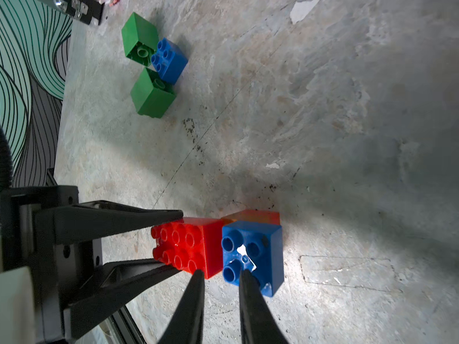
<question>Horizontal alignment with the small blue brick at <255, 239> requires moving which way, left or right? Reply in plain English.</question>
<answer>Hmm, right.</answer>
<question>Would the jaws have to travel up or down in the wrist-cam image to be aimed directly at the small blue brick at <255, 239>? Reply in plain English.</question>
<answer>Go up.</answer>
